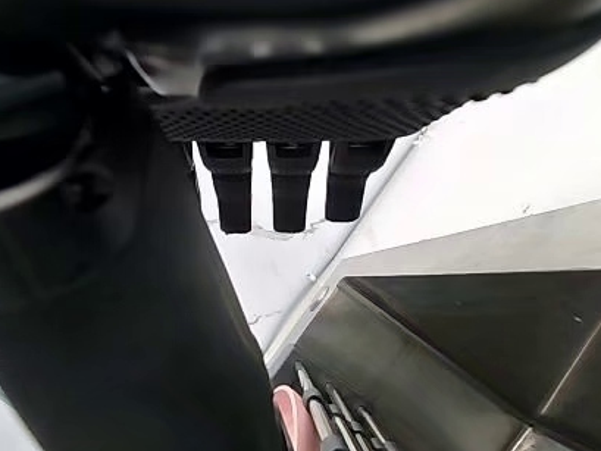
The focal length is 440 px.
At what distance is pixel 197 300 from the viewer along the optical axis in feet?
0.192

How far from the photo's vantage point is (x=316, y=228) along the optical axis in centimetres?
54.4

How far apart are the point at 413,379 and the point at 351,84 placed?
1.135ft

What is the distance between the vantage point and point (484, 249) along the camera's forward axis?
0.160m

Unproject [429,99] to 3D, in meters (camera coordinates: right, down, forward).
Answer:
(0.018, -0.017, 0.065)

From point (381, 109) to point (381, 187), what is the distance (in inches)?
18.74

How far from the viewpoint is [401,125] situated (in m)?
0.079

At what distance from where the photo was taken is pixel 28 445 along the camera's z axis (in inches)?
18.67

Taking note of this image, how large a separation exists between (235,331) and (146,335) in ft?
0.053

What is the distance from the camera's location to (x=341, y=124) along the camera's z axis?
3.04 inches

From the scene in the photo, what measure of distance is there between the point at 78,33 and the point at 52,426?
0.049 m

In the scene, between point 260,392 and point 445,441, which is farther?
point 445,441

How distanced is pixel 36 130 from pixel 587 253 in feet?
0.361

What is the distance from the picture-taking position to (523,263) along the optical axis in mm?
127

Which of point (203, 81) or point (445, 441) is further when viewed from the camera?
point (445, 441)

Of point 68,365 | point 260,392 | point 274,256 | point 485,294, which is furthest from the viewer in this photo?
point 274,256

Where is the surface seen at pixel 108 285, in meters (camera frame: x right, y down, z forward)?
(-0.023, 0.007, 0.050)

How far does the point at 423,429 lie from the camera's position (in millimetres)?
363

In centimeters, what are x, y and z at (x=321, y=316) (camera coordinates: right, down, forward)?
(1.6, 7.6, 36.8)

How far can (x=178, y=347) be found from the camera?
0.186 ft

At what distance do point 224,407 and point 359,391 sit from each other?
320 mm

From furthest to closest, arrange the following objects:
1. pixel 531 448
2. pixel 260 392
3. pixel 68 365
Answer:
pixel 531 448
pixel 260 392
pixel 68 365
